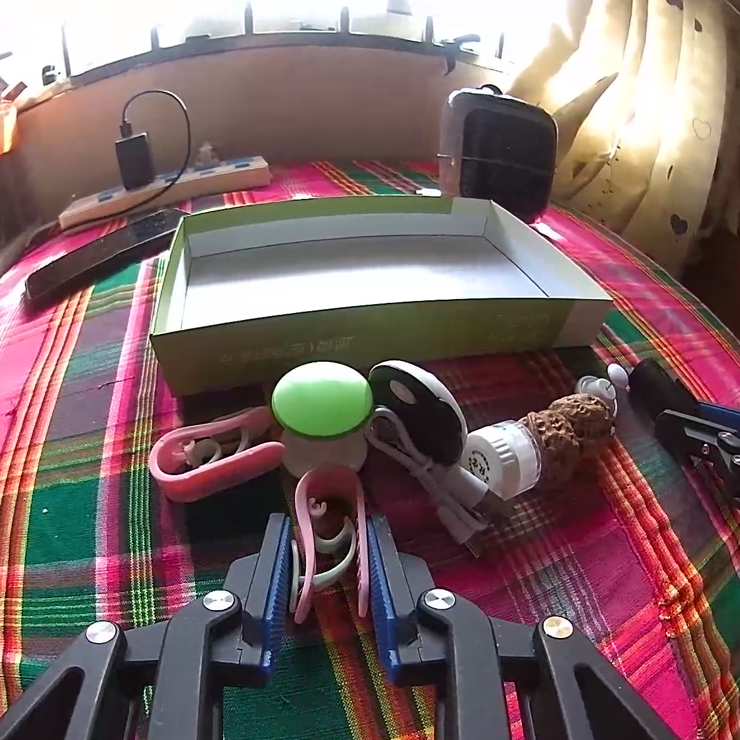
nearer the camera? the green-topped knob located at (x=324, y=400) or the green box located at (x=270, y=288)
the green-topped knob

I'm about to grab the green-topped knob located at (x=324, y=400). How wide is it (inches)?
about 1.3 in

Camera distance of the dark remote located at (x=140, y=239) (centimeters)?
about 26.9 cm

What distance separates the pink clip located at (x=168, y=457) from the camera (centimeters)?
about 13.2 cm

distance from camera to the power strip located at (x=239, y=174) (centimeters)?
about 36.7 cm

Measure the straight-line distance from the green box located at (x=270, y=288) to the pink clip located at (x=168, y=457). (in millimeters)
about 134 mm

